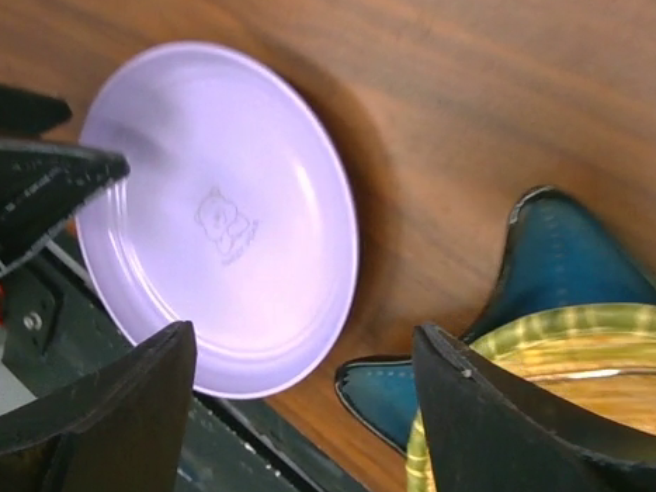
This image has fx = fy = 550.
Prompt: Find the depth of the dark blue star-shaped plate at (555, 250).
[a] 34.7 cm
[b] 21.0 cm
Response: [b]

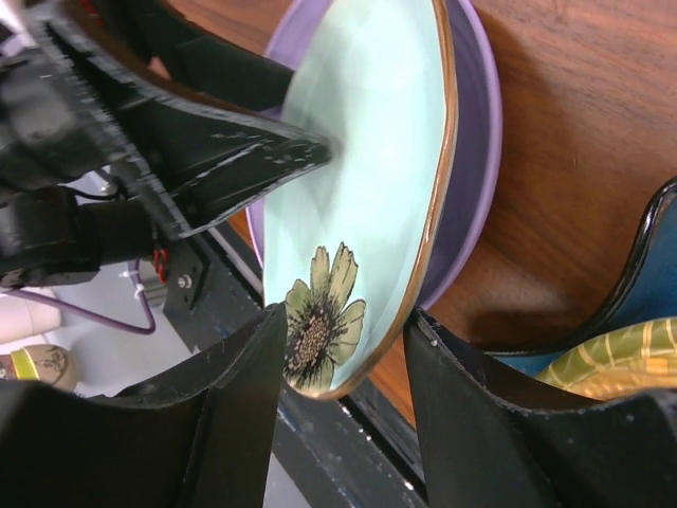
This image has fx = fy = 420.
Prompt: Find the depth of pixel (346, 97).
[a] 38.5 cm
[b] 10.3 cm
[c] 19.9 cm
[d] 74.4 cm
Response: [c]

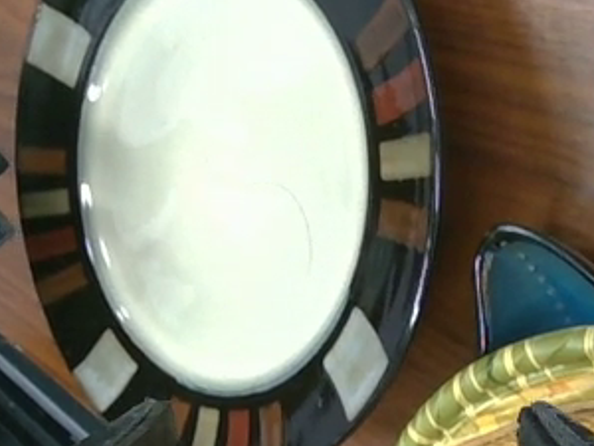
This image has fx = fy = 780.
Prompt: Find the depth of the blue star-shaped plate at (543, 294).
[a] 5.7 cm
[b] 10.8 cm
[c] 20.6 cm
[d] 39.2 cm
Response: [c]

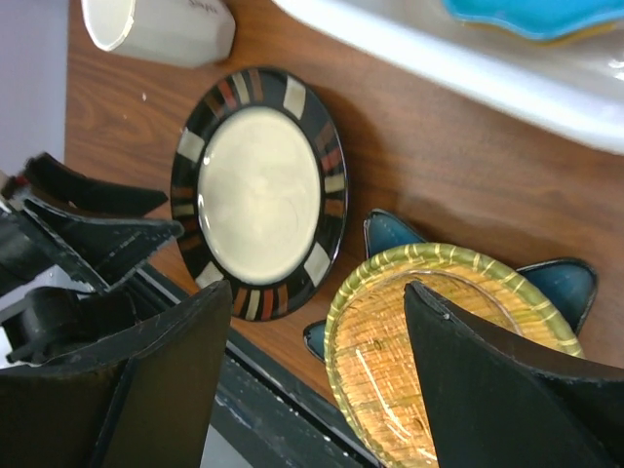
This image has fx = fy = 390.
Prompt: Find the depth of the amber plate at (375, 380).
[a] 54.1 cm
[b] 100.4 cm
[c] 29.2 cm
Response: [c]

